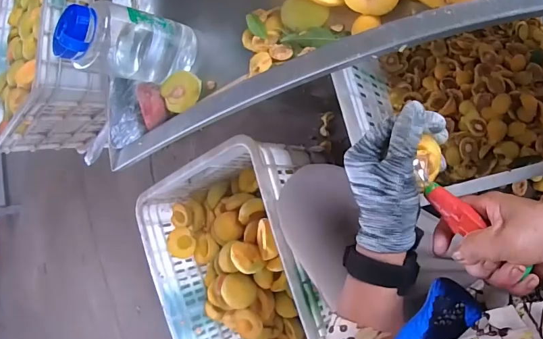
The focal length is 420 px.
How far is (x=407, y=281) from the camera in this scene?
1.103 ft

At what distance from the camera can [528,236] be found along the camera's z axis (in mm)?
247

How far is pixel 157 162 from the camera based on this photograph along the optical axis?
3.982 ft

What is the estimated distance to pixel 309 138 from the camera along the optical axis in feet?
3.037

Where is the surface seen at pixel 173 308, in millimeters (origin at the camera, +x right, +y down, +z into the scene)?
(-213, 272, 815)

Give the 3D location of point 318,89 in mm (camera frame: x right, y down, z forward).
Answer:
(93, -172, 876)

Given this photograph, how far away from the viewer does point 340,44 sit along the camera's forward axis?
403 mm

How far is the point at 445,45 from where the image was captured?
0.700 metres

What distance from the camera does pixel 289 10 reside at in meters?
0.475

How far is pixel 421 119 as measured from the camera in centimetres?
30.3

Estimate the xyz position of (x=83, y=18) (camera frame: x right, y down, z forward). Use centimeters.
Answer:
(-22.7, -18.1, 42.8)

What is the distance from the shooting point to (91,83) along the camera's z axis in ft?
2.365
